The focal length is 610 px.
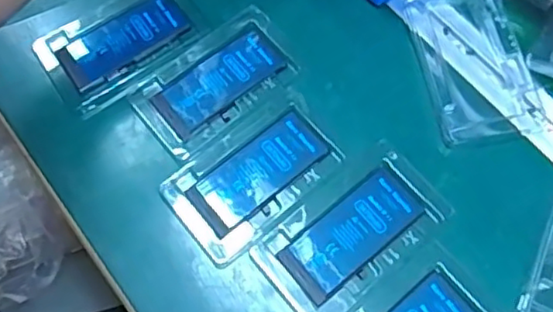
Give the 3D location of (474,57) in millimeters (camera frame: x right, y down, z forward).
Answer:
(158, -79, 492)

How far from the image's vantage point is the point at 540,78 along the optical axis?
46.4 cm

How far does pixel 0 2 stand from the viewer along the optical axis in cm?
37.2

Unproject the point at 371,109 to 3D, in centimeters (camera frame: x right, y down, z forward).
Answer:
(7.1, -3.5, 45.9)

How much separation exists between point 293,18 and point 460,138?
16.3cm

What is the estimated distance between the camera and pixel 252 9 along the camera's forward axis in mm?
494

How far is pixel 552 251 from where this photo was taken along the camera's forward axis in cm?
42.4

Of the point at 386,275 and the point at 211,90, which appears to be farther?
the point at 211,90

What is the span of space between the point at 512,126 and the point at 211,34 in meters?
0.24

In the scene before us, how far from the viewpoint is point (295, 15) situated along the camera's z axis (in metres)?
0.49

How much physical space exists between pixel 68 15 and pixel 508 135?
0.36 meters

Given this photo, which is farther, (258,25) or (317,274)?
(258,25)

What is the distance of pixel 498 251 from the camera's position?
42.2cm

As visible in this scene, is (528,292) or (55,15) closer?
(528,292)

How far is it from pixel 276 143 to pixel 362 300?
4.84 inches

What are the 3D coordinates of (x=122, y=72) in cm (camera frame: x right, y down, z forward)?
(-11.9, -6.4, 46.8)

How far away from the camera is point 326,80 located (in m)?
0.47

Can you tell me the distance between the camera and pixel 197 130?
454 mm

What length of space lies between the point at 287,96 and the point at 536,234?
197mm

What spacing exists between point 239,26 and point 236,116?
7.9cm

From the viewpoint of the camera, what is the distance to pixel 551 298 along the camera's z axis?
16.12 inches
